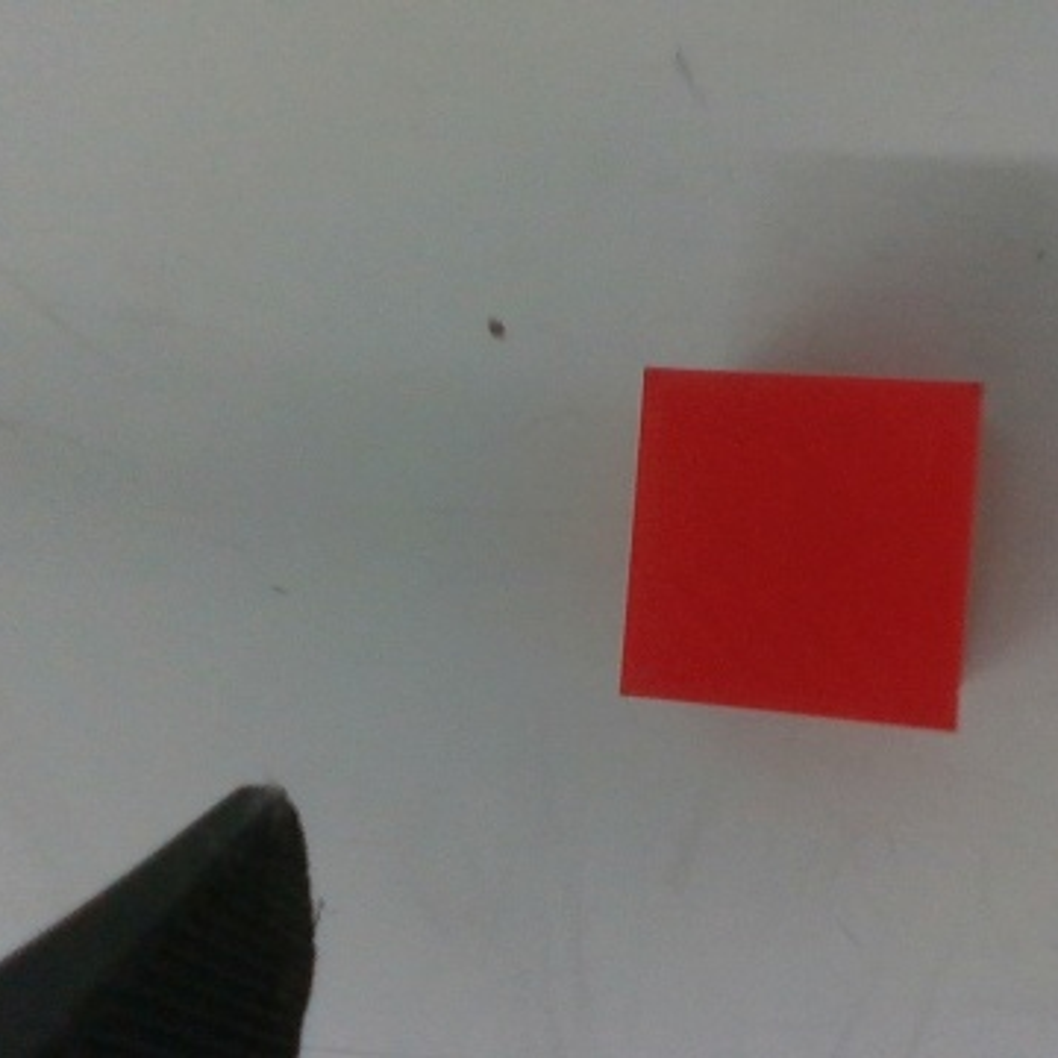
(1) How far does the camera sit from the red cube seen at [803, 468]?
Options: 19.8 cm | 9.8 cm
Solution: 19.8 cm
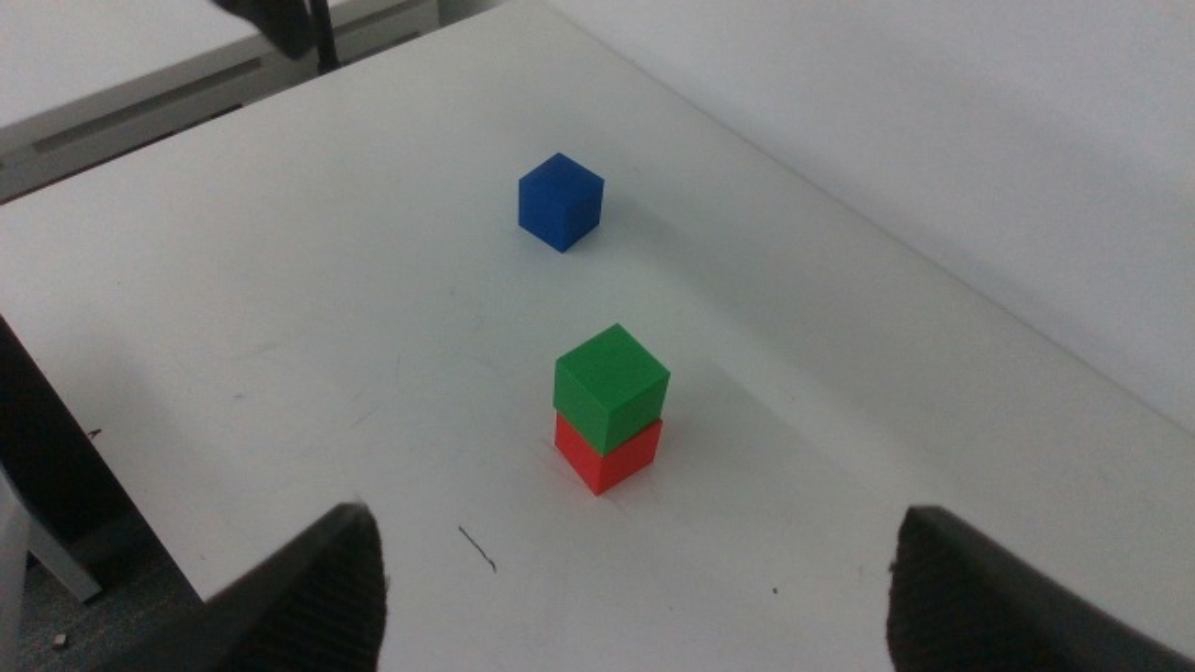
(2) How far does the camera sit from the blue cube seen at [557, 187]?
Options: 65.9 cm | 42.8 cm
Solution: 65.9 cm
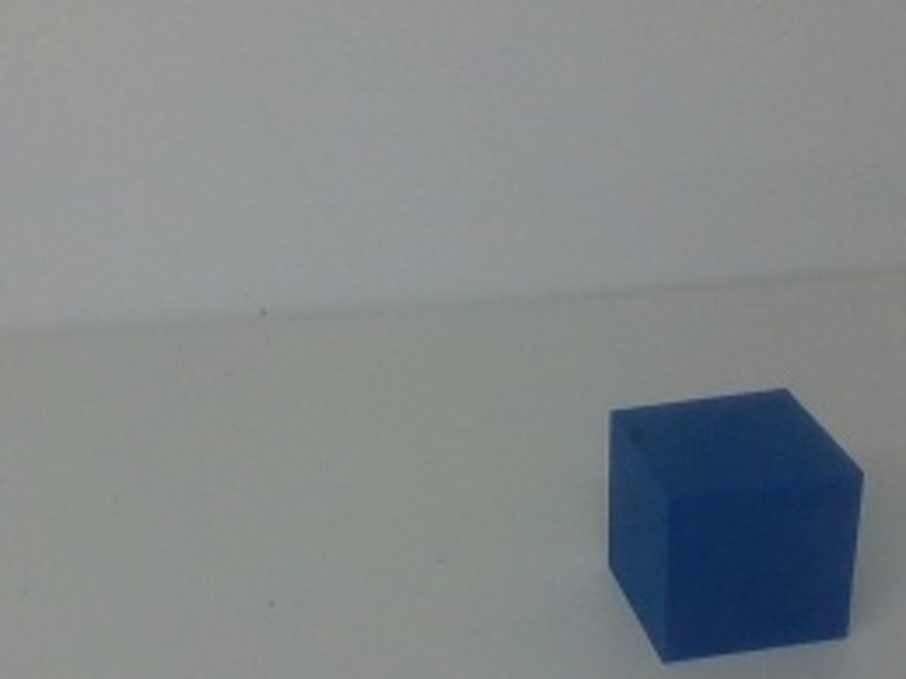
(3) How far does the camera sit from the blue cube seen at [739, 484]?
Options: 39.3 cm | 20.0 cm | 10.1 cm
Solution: 39.3 cm
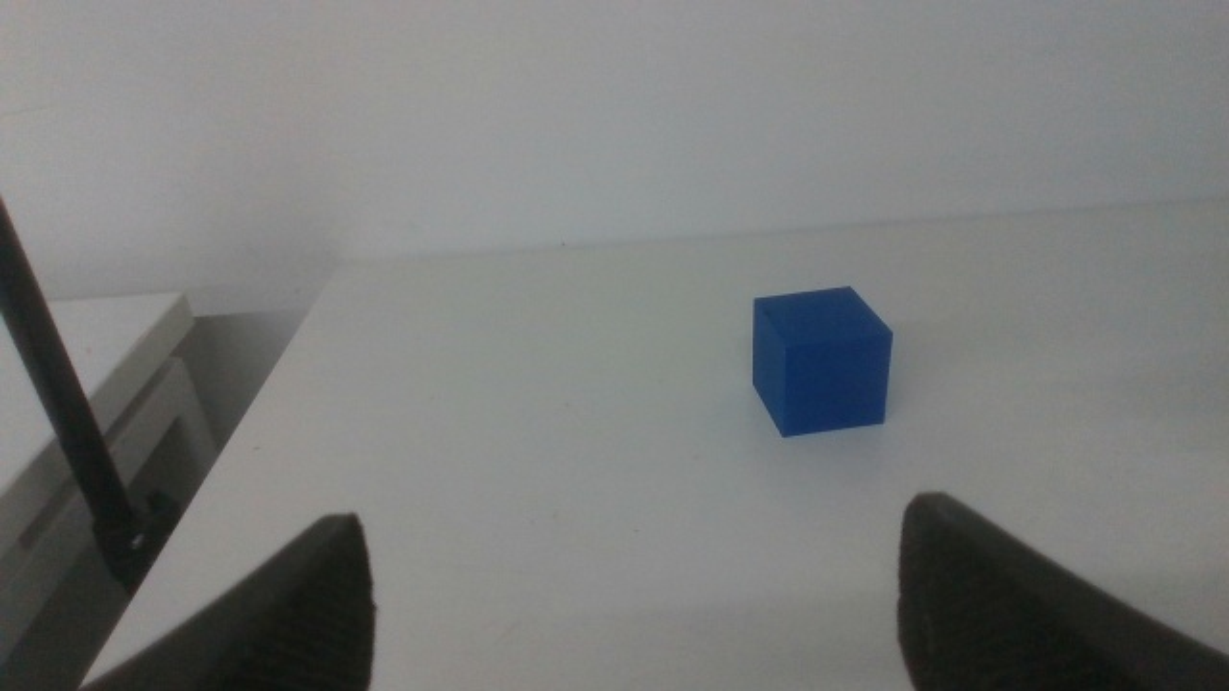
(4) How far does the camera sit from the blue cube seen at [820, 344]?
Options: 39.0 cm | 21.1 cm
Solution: 39.0 cm
